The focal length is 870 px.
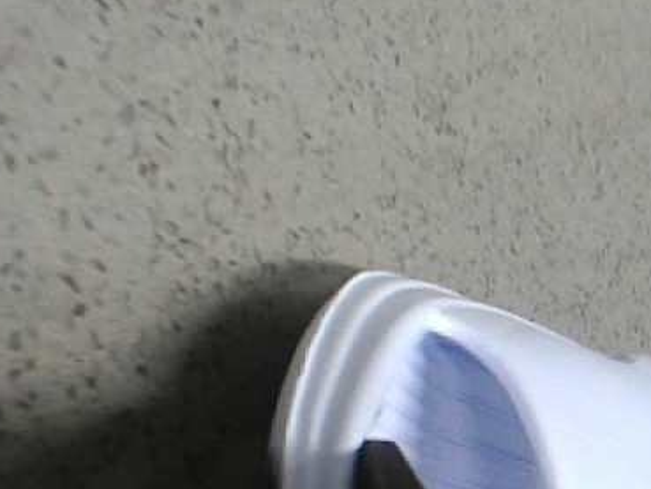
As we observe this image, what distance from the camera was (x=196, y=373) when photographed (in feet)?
0.470

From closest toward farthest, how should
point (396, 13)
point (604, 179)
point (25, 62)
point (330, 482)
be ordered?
point (330, 482)
point (25, 62)
point (396, 13)
point (604, 179)

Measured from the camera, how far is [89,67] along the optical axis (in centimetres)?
13.8

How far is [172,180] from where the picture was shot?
14.7 centimetres

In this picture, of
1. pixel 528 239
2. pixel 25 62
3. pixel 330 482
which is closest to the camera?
pixel 330 482

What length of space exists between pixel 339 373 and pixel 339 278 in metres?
0.055

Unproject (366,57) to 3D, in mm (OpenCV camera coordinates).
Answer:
(9, -42, 197)

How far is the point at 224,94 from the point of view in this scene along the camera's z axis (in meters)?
0.160

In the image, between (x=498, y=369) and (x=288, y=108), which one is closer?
(x=498, y=369)

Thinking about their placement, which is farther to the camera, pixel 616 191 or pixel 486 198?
pixel 616 191

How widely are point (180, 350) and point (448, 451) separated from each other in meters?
0.048

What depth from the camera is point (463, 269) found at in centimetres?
21.3

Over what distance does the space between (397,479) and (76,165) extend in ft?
0.226

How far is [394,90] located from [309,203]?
0.045m

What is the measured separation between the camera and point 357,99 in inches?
7.53

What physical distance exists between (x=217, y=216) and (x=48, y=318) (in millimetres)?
39

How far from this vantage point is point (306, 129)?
176 millimetres

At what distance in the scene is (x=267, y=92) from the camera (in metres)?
0.169

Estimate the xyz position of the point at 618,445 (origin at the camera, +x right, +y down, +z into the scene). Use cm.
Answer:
(5.0, 3.4, 14.9)

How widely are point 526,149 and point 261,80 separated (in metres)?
0.107

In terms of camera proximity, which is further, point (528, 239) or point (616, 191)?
point (616, 191)

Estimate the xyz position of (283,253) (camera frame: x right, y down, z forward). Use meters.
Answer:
(-0.008, 0.002, 0.165)

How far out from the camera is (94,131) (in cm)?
13.6
